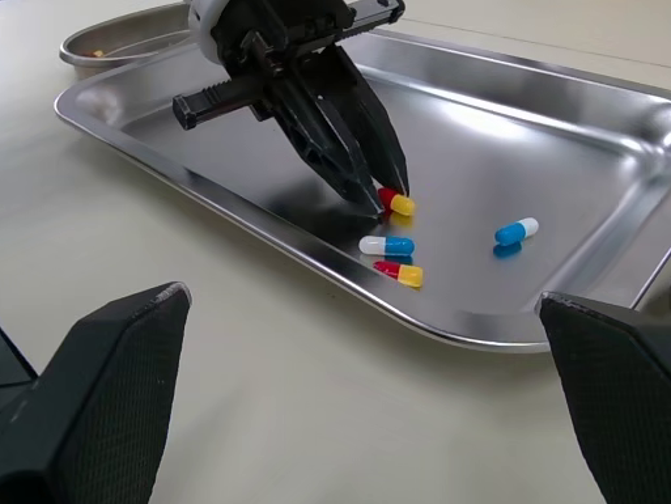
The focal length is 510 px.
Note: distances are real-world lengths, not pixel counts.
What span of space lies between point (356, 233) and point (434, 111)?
0.128 meters

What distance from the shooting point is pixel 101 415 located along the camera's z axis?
0.061 metres

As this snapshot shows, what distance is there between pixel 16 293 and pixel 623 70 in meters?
0.408

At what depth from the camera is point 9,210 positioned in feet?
0.821

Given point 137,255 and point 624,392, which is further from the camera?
point 137,255

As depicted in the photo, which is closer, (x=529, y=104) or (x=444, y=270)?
(x=444, y=270)

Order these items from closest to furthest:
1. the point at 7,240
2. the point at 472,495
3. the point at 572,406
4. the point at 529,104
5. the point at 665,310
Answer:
the point at 572,406, the point at 472,495, the point at 665,310, the point at 7,240, the point at 529,104

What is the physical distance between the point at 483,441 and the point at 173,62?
29.4 cm

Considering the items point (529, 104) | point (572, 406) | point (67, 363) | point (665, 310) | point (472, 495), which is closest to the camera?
point (67, 363)

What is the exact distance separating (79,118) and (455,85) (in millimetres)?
218

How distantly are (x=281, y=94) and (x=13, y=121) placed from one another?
22.3cm

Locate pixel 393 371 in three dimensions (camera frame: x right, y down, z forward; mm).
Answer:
(18, 38, 161)

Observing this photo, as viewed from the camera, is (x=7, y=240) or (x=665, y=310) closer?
(x=665, y=310)

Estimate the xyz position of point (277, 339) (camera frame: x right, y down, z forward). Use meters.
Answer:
(-0.020, 0.030, 0.174)

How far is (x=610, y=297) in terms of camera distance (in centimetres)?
14.7

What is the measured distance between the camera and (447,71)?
32.0cm

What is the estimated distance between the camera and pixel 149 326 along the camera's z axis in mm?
78

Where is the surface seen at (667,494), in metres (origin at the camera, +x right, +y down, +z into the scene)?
(0.043, 0.032, 0.066)

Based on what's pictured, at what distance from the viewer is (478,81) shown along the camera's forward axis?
30.9cm

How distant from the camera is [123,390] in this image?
0.068 m

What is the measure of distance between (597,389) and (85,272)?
0.632ft

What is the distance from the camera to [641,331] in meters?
0.074

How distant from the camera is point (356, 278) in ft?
0.518
